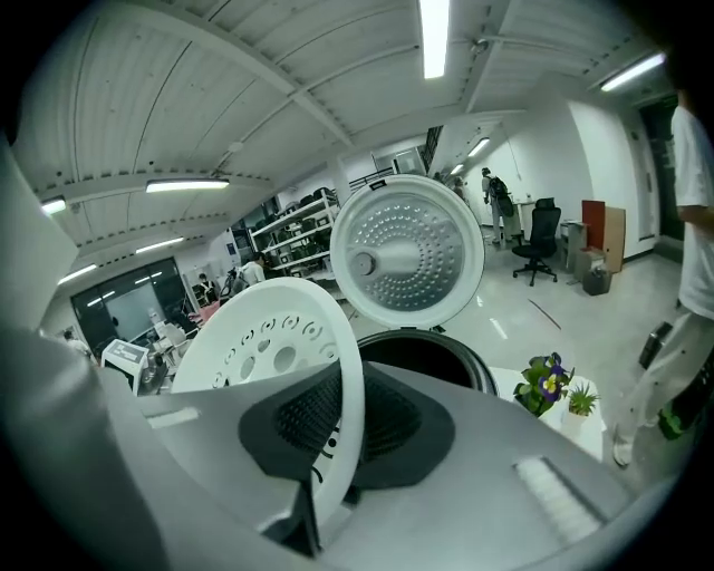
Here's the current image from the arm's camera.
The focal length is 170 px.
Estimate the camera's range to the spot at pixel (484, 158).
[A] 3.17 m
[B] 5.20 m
[A] 3.17 m
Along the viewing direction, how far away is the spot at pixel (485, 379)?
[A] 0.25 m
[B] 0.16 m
[B] 0.16 m
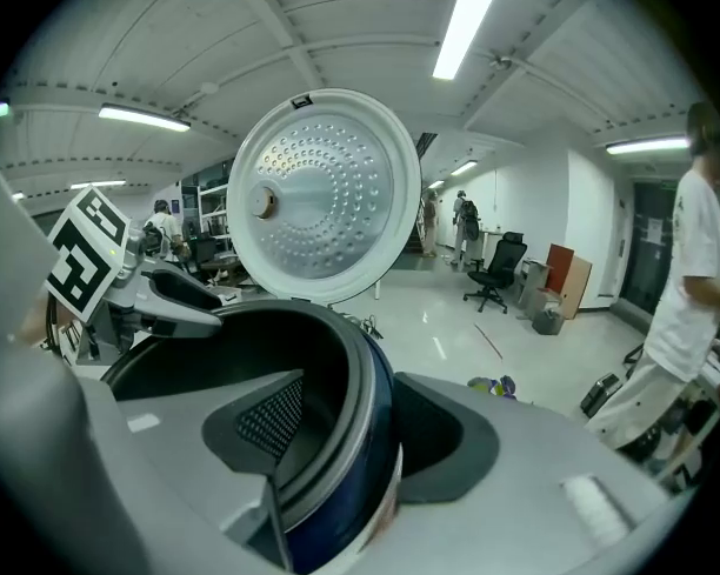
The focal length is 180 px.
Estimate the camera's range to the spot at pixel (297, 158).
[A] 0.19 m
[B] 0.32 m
[A] 0.19 m
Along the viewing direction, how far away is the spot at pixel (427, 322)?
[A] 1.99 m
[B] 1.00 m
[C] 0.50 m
[A] 1.99 m
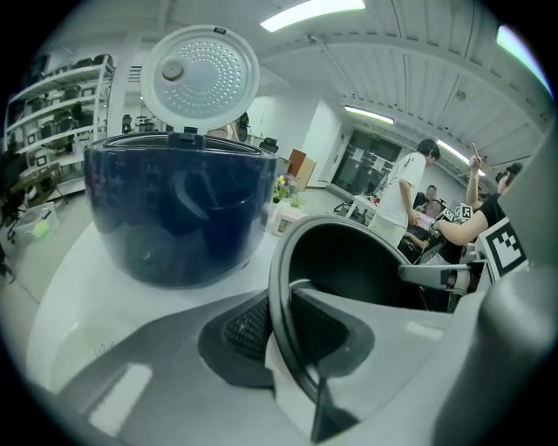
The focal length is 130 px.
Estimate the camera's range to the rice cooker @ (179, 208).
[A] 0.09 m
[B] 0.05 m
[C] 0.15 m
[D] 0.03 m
[A] 0.09 m
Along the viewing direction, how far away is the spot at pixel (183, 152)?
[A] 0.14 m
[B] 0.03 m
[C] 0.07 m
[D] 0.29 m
[C] 0.07 m
